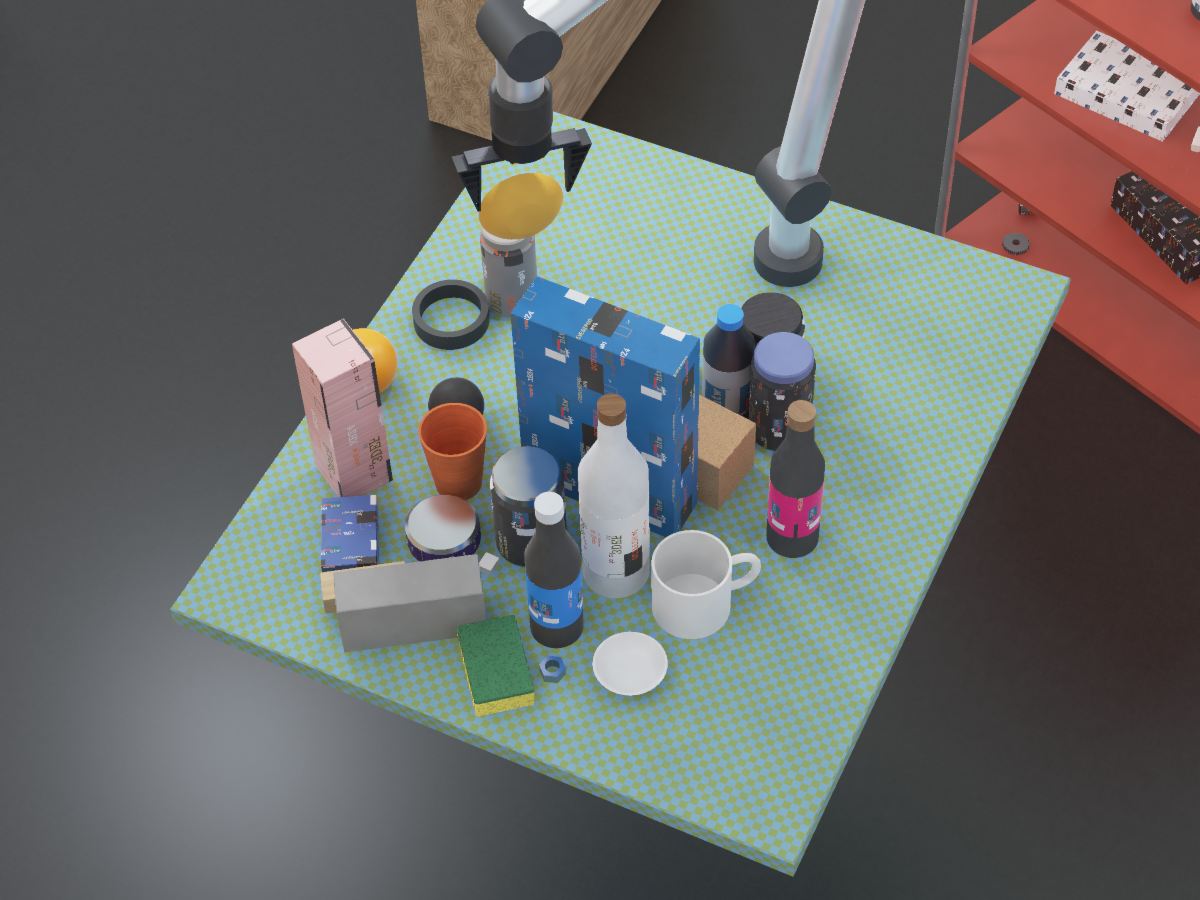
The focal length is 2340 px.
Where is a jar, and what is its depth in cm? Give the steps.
Location: (779, 384)
Edges: (750, 389), (813, 393)
Size in the image = √((813 - 750)² + (393 - 389)²) = 63 px
Physical size ≈ 7.3 cm
Distance = focal length × physical size / size in the image = 2340 × 7.3 / 63 = 271.1 cm
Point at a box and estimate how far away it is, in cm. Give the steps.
Location: (349, 532)
Edges: (321, 533), (378, 533)
Size in the image = 378 - 321 = 57 px
Physical size ≈ 6.5 cm
Distance = focal length × physical size / size in the image = 2340 × 6.5 / 57 = 266.8 cm
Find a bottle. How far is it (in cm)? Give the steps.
Location: (553, 577)
Edges: (525, 572), (580, 567)
Size in the image = √((580 - 525)² + (572 - 567)²) = 55 px
Physical size ≈ 5.9 cm
Distance = focal length × physical size / size in the image = 2340 × 5.9 / 55 = 251.0 cm
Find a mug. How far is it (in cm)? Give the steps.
Location: (695, 583)
Edges: (672, 634), (717, 539)
Size in the image = √((717 - 672)² + (634 - 539)²) = 105 px
Physical size ≈ 11.7 cm
Distance = focal length × physical size / size in the image = 2340 × 11.7 / 105 = 260.7 cm
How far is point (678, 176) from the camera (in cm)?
303.1
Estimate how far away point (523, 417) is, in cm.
264.0
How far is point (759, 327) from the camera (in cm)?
273.0
